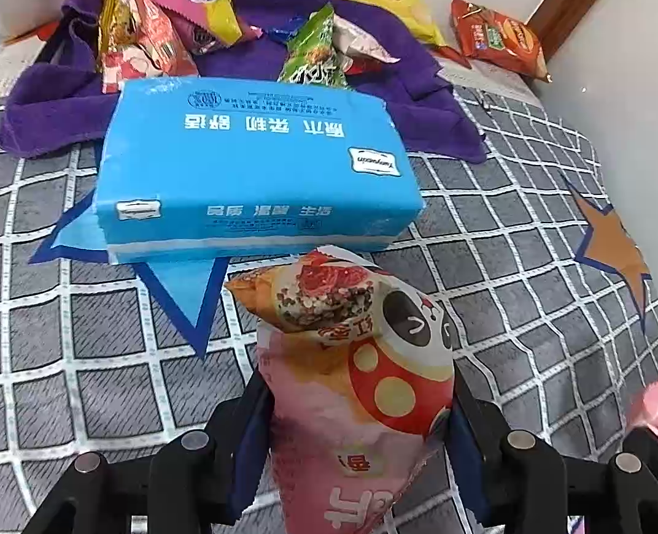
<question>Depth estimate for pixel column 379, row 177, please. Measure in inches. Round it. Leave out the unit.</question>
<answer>7</answer>
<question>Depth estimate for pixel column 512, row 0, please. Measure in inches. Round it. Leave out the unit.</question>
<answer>19</answer>
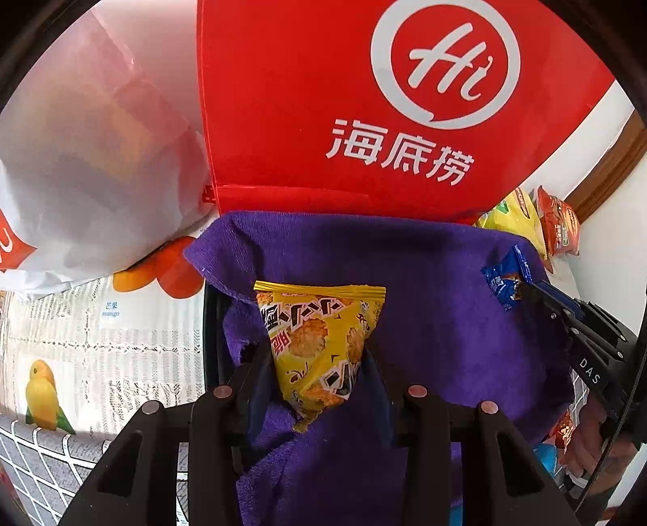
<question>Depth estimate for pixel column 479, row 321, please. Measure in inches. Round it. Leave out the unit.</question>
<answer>7</answer>
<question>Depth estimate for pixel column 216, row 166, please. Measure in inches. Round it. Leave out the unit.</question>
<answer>5</answer>
